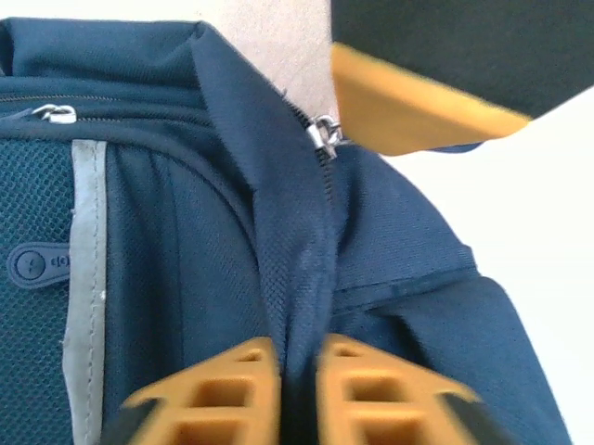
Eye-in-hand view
Camera distance of the spot at (420,243)?
Answer: 0.113 m
Please give distance of the spot at (308,107) from the spot at (212,88).
Answer: 0.083 m
Which would the camera see as farther away: the spot at (154,80) or the spot at (212,88)?
Answer: the spot at (154,80)
Tell me the distance from the viewpoint to the spot at (308,107).
Answer: 0.172 m
Distance of the spot at (357,31) from camera < 0.02 m? (yes/no)
Answer: no
Say whether the spot at (48,147) is located less than 0.08 m from the camera that shot this. (yes/no)
Answer: no
How far is the spot at (207,207) from me, looking through this camera?
Answer: 0.103 m
